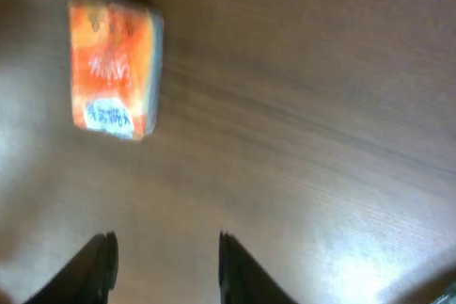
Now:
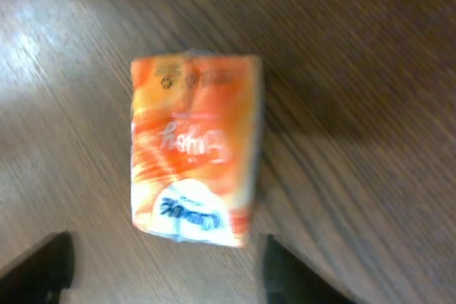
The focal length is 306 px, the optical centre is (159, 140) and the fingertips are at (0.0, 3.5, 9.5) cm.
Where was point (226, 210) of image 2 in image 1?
[131, 114]
